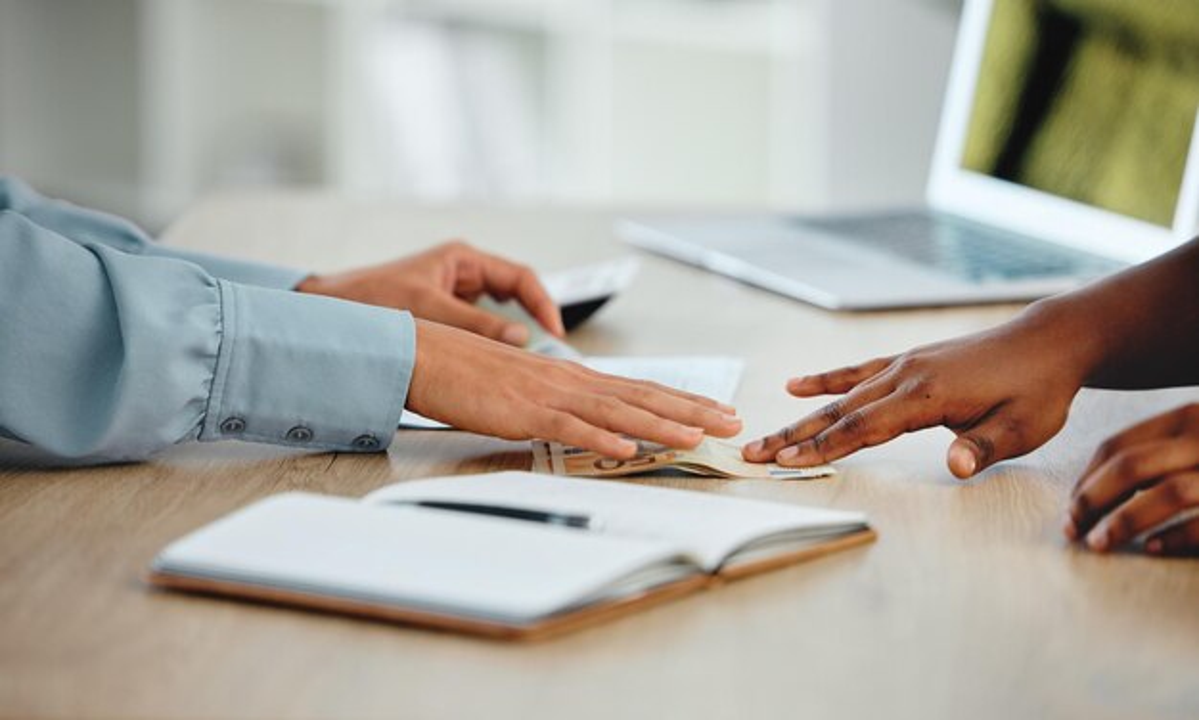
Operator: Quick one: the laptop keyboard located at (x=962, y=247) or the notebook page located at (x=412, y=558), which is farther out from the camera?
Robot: The laptop keyboard
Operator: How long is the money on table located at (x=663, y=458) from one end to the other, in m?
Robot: Around 0.158 metres
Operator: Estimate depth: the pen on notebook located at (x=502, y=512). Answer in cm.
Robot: Around 128.3 centimetres
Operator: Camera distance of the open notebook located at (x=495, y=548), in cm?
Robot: Around 119.7 centimetres
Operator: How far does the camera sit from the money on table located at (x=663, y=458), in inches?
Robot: Around 55.2 inches
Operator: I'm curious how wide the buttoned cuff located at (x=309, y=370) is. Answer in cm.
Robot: Around 10.4 centimetres
